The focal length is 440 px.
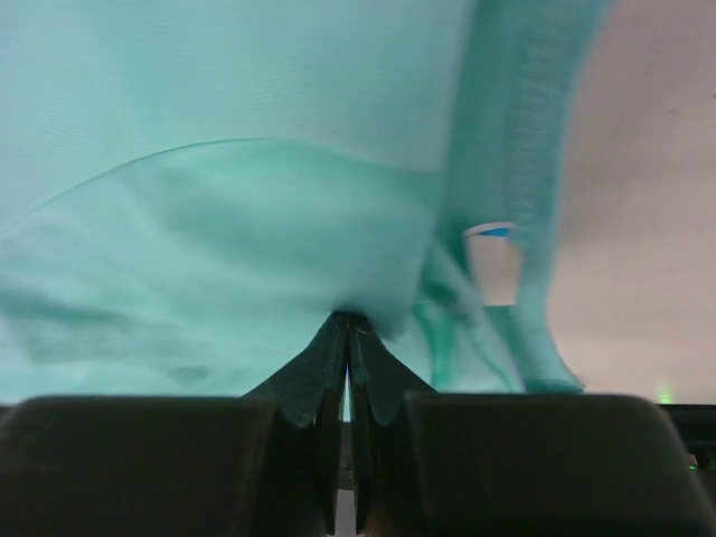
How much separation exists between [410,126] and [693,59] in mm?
63

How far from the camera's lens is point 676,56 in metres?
0.095

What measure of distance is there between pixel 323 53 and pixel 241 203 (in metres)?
0.054

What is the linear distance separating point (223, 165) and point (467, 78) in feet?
0.241

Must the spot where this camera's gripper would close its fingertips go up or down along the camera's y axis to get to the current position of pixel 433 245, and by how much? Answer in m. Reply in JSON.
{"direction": "up", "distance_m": 0.026}

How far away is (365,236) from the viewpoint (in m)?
0.142

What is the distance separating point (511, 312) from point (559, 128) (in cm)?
7.2

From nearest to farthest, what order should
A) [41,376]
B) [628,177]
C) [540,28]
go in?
1. [540,28]
2. [628,177]
3. [41,376]

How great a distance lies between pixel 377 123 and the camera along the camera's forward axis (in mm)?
117

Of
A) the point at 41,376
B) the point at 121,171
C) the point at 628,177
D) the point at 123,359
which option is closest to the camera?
the point at 628,177

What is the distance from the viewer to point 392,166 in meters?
0.124

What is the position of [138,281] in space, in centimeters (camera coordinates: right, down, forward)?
(-8.7, 0.6, 17.5)

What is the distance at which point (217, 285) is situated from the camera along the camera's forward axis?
16.8cm

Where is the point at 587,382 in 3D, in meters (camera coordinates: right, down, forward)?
(0.100, 0.049, 0.188)

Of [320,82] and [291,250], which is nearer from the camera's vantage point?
[320,82]

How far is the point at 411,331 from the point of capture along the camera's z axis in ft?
0.552

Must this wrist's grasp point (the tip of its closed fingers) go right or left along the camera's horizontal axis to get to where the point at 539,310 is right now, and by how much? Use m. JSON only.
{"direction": "right", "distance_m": 0.069}

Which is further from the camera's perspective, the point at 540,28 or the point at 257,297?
the point at 257,297

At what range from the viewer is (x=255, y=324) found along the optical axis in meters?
0.182

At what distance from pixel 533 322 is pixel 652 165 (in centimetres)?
7.0

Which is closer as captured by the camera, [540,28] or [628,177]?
[540,28]

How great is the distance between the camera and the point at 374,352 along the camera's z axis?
0.103 metres

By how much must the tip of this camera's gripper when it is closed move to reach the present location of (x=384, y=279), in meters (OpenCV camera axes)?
(0.013, -0.015, 0.004)

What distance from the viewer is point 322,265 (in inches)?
6.01

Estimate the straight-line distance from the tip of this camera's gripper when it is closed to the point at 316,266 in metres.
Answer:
0.022

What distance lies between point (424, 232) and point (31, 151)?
131 mm

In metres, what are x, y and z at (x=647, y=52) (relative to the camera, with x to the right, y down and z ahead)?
(0.064, -0.047, 0.095)
